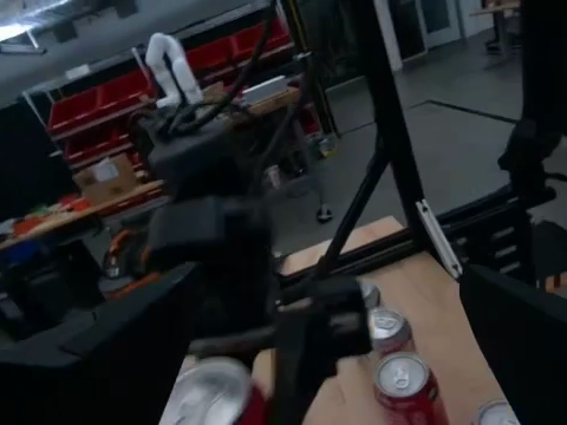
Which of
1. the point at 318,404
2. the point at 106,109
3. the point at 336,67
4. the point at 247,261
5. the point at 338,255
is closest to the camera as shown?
the point at 247,261

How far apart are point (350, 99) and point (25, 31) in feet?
12.331

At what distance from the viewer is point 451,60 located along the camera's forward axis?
524.3 centimetres

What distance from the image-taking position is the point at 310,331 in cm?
21.3

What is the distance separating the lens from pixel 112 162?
251.9cm

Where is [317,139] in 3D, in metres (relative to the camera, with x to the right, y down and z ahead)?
(0.354, -0.748, 3.952)

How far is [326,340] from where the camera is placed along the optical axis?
0.222m

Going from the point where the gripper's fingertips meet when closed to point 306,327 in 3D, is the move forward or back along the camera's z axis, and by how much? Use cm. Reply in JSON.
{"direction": "forward", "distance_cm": 10.1}

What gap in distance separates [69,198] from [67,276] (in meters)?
0.695

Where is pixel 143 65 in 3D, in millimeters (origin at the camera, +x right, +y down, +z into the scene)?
(-1327, -1399, 3703)

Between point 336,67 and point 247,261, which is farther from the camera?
point 336,67

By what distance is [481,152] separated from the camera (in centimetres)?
285.1

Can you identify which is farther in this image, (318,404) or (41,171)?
(41,171)

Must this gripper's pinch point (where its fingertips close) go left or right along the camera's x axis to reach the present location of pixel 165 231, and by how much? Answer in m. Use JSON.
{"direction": "left", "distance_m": 0.082}

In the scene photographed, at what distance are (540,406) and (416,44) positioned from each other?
608.6cm

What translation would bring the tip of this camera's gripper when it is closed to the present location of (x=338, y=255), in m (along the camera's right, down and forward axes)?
(0.093, 0.065, 0.636)

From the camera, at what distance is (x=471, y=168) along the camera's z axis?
267.2cm

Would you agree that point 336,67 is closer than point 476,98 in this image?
No

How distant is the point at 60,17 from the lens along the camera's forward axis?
4.150 m

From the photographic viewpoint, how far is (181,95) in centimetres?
247.8

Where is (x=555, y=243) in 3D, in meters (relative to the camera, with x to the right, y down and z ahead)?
(1.308, 0.151, 1.758)

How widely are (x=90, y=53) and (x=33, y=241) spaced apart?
7.917ft

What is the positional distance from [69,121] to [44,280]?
1664 millimetres

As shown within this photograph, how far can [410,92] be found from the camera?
15.699 ft

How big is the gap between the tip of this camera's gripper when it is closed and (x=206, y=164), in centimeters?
18.1

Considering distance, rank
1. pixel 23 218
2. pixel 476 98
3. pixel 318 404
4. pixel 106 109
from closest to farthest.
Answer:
pixel 318 404 → pixel 23 218 → pixel 106 109 → pixel 476 98

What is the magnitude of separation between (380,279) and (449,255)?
0.134m
